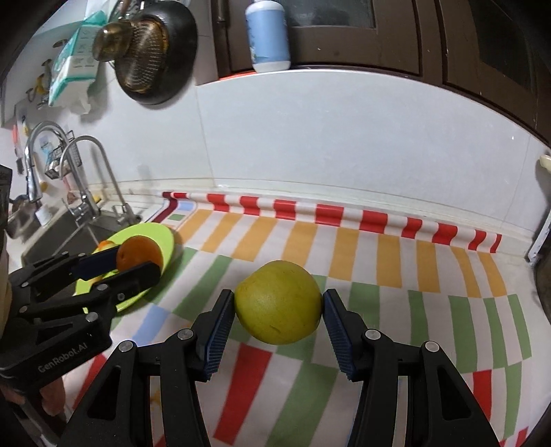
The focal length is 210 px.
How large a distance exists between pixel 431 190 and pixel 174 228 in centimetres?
46.2

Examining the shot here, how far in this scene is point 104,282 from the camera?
0.09 meters

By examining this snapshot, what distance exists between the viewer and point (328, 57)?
24.4cm

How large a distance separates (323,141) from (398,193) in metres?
0.14

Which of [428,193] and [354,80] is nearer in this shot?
[354,80]

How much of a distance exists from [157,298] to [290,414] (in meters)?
0.22

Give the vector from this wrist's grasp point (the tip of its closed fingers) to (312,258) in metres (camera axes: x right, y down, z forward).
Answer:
(0.046, -0.007, 0.165)

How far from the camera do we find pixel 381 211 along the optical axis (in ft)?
0.99

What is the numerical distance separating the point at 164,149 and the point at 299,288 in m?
0.43

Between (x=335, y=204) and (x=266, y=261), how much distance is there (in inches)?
5.51

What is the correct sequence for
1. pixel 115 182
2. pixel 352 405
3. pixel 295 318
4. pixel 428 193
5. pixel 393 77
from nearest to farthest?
pixel 295 318 → pixel 352 405 → pixel 393 77 → pixel 428 193 → pixel 115 182

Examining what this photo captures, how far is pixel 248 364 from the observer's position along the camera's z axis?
184 millimetres

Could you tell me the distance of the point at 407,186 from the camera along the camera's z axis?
281 millimetres

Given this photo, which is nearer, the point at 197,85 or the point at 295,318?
the point at 295,318

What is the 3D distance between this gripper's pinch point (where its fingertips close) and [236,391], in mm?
124

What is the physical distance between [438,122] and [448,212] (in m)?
0.15

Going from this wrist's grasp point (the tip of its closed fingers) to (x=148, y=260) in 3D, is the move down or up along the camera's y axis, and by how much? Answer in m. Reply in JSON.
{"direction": "up", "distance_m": 0.020}

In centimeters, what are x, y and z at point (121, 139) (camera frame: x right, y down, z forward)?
(-40.4, -25.2, 39.3)

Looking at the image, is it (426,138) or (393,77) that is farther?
(426,138)

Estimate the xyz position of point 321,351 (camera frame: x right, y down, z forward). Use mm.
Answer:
(44, 117, 191)

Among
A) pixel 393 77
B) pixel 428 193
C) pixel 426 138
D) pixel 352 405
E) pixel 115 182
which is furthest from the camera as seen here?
pixel 115 182

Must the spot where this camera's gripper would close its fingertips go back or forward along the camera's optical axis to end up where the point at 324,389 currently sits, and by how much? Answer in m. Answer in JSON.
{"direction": "forward", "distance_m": 0.030}

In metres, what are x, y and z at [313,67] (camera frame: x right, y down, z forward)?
(0.057, -0.273, 0.258)

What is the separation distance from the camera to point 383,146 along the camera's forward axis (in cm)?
25.8

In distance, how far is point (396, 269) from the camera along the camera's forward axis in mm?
262

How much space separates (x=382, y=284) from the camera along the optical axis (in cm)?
24.7

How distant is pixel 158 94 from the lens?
27.3cm
